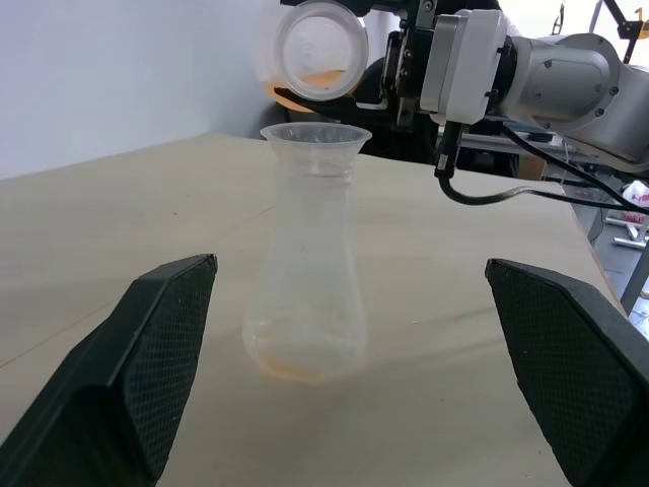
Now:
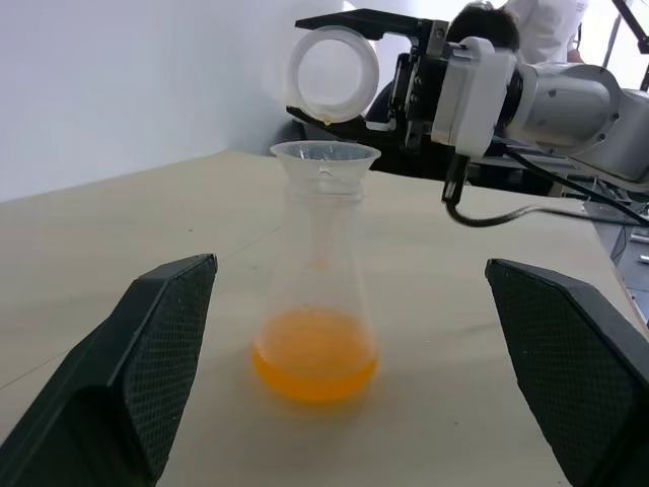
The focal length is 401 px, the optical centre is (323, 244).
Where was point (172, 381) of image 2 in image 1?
on the gripper
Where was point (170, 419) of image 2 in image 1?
on the gripper
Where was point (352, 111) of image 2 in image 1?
[345, 95]
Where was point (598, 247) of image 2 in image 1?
[579, 230]
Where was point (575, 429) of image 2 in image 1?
on the gripper
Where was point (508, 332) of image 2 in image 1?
on the gripper
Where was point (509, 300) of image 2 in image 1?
on the gripper
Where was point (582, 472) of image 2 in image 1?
on the gripper
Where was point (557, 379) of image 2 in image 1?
on the gripper
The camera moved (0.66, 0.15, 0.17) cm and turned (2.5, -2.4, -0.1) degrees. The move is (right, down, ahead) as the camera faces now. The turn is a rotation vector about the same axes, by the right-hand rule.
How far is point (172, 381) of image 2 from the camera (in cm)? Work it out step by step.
In image 1: it moves with the camera, so can't triangulate
Estimated depth ~ 7.3 cm
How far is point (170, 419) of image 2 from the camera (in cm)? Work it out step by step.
In image 1: it moves with the camera, so can't triangulate
Estimated depth ~ 7.2 cm
